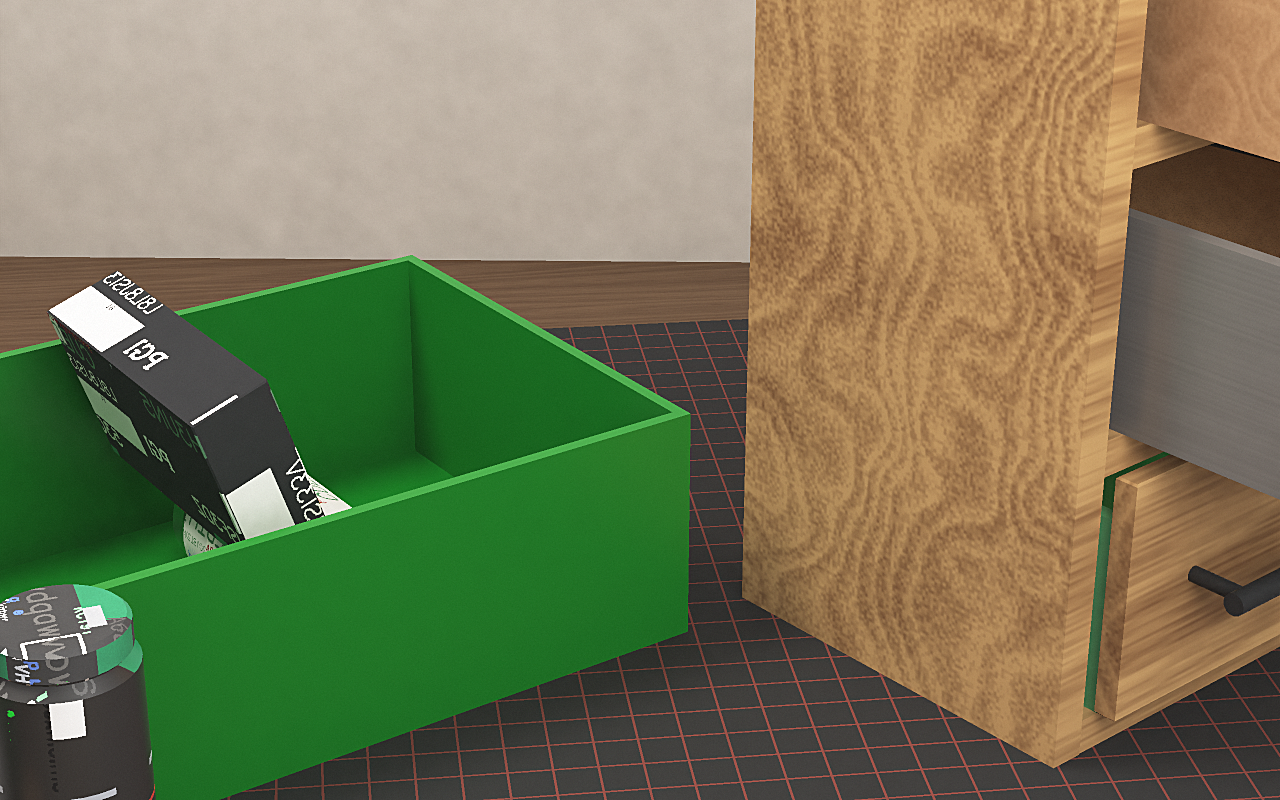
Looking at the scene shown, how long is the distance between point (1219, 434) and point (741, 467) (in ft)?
1.368

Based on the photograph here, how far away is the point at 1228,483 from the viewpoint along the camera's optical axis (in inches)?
43.74

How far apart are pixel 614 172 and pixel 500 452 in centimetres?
213.0

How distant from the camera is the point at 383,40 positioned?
3352 millimetres

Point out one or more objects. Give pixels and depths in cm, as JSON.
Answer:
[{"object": "box", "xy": [185, 412], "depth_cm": 110.6}]

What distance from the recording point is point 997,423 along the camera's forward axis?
108.1cm

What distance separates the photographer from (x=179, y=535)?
4.072ft

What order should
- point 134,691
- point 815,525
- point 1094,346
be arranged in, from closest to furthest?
point 134,691
point 1094,346
point 815,525

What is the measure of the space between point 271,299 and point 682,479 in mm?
270

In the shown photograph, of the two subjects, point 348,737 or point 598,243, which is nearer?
point 348,737

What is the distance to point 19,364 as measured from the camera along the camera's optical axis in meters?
1.240

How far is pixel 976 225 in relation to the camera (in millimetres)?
1059

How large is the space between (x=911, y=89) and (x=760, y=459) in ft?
0.754

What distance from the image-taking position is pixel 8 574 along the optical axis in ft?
4.168

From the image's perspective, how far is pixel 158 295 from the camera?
335.6cm

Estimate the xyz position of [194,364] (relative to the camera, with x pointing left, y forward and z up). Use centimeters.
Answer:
(20.7, 113.7, 1.6)

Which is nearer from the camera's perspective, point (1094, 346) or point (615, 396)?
point (1094, 346)

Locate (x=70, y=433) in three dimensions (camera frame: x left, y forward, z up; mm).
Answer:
(296, 1271, -17)
